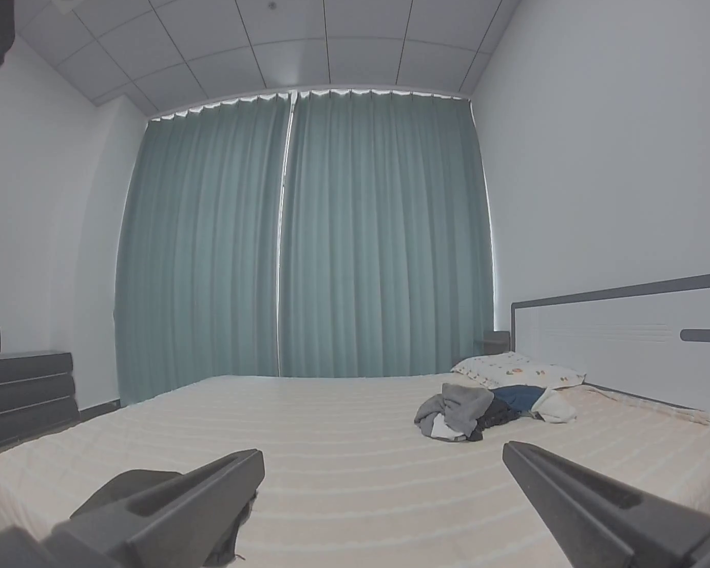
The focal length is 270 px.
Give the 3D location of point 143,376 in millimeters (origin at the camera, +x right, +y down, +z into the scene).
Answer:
(-1891, 753, 1919)

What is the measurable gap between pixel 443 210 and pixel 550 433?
180.3 cm

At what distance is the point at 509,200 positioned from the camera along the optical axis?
170.1 centimetres

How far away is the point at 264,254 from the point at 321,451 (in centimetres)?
168.8

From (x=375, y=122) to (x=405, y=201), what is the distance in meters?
0.81

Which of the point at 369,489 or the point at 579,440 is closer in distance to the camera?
the point at 369,489

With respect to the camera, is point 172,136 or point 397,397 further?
point 172,136

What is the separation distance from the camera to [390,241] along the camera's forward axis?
6.652ft

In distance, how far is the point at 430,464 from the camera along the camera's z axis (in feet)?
1.68

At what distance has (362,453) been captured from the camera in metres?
0.59

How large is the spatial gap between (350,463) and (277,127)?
254.8 centimetres

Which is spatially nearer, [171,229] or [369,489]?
[369,489]

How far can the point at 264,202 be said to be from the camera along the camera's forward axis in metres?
2.09

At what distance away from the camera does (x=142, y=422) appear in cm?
69.4

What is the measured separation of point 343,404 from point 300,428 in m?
0.29

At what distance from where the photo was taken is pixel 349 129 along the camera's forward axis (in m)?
2.17

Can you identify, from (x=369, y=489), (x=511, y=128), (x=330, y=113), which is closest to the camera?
(x=369, y=489)

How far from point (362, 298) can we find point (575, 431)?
1574 mm

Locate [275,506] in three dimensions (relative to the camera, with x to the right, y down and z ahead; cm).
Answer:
(-15.3, 39.5, 37.5)

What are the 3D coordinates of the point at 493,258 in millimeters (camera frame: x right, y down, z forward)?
(1107, -229, 1990)

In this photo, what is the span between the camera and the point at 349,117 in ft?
7.20

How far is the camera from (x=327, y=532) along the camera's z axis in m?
0.31

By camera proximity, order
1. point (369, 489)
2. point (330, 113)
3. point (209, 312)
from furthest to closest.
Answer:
point (330, 113), point (209, 312), point (369, 489)
